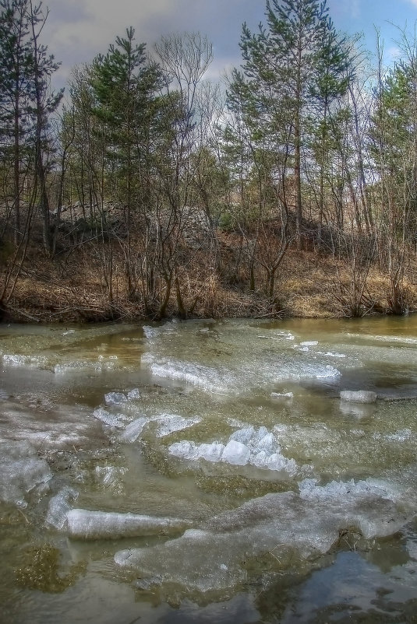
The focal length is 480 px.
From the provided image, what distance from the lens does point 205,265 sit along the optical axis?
52.5ft

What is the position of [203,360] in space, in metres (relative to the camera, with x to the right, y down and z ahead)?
(-0.08, 0.84, 8.25)

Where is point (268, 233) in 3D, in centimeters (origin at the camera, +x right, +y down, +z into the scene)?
(250, -326, 1989)

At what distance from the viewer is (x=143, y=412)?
5688mm

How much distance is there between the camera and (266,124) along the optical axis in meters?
17.4

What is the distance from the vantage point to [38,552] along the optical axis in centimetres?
300

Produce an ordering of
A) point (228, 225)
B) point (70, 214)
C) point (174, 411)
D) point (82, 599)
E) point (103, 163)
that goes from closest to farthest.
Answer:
point (82, 599) → point (174, 411) → point (103, 163) → point (228, 225) → point (70, 214)

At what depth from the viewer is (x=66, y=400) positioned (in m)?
6.23

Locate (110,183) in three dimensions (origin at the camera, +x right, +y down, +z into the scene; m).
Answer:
(-3.92, -5.15, 19.06)

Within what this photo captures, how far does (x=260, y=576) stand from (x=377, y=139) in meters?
15.5

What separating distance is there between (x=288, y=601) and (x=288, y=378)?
15.5 feet

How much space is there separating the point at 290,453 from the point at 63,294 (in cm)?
953

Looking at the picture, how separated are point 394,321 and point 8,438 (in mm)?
11641

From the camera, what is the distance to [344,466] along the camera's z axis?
4352mm

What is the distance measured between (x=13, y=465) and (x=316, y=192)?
20.7 metres

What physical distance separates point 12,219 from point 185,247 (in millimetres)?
8772

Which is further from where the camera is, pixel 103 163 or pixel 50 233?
pixel 50 233

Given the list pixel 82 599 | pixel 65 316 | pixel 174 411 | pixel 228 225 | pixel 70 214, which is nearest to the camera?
pixel 82 599

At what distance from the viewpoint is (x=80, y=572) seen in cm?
283

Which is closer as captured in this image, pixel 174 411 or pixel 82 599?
pixel 82 599

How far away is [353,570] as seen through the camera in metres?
2.89

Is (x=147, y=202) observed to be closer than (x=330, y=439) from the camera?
No

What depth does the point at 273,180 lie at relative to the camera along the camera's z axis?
15.9 metres
